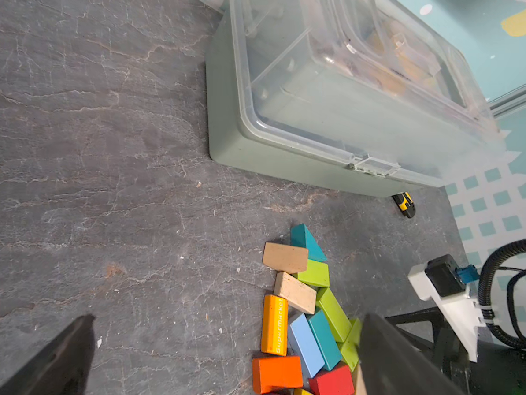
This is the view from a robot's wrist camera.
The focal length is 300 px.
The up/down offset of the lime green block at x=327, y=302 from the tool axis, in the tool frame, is 248 mm down.
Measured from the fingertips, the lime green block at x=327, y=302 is 360 mm away.
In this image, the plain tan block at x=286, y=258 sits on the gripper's right.
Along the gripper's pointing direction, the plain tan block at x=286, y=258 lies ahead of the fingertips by 236 mm.
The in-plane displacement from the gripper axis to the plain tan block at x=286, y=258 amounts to 79 mm right and 187 mm down.
